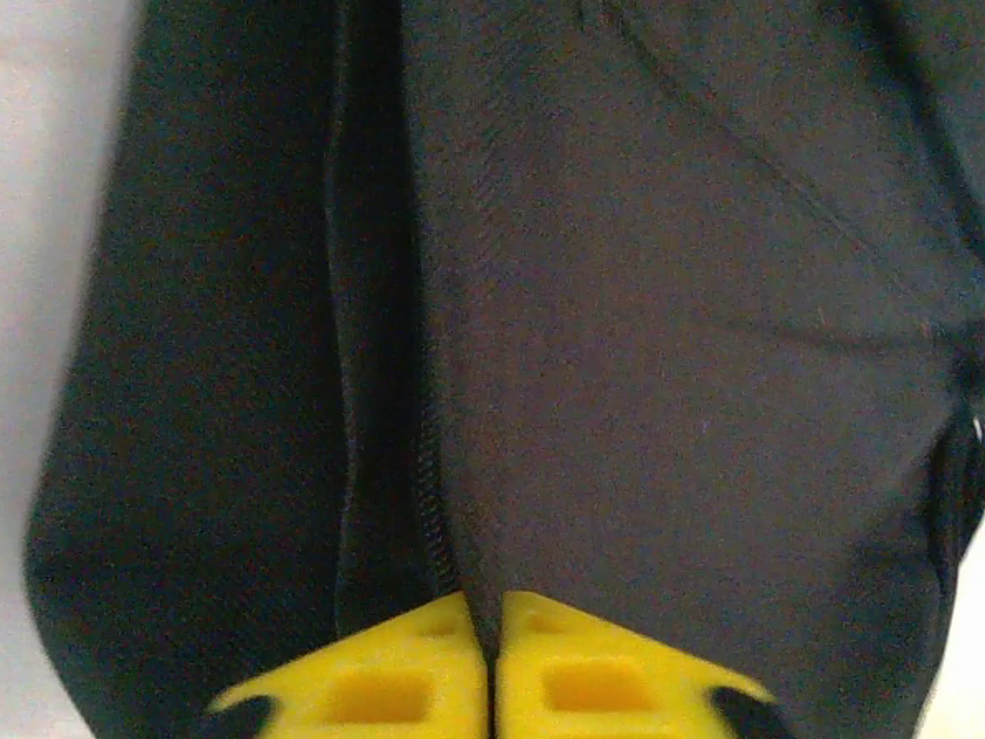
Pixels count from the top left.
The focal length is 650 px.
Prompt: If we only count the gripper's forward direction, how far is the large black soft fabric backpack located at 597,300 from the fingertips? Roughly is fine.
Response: about 0.08 m

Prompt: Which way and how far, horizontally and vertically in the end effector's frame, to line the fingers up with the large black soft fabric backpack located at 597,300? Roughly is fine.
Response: right by 0.03 m, up by 0.02 m

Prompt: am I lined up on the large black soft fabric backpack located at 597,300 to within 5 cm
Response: yes

